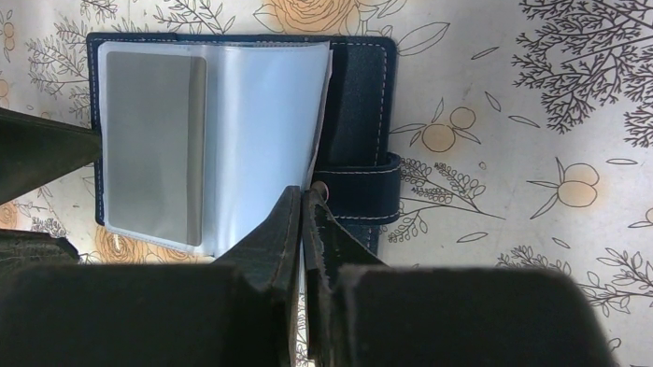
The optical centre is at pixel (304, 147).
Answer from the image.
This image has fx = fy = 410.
Suppose the camera sits at the origin with axes x right, y down, z forward. Where, in mm, is the grey credit card?
(-67, -28, 182)
